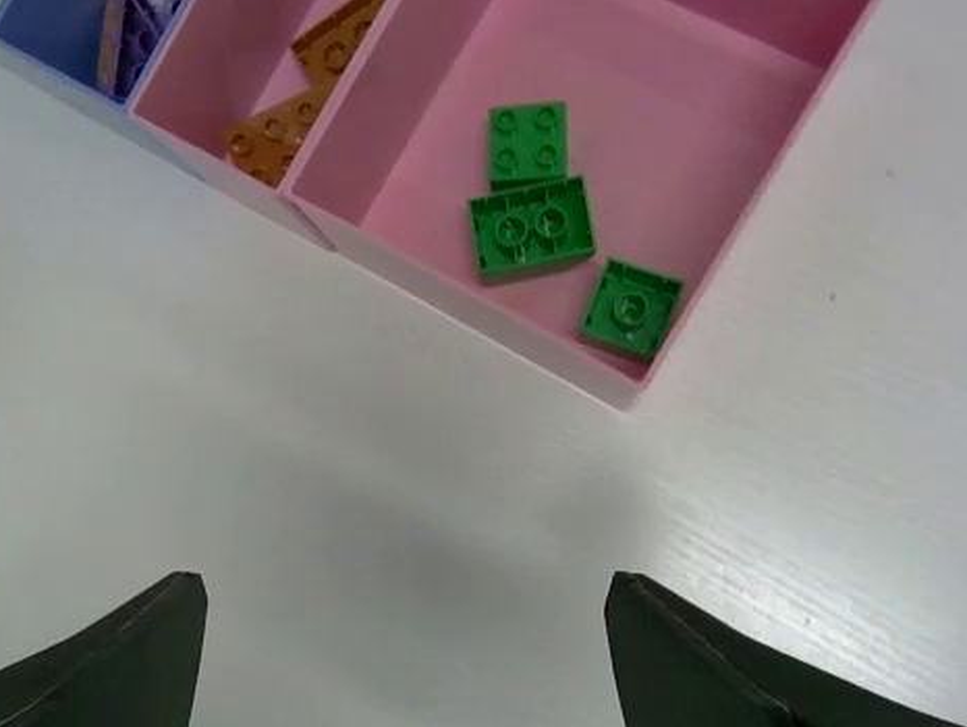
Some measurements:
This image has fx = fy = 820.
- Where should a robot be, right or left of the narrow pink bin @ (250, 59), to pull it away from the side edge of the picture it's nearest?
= right
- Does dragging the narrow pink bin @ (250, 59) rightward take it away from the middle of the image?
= no
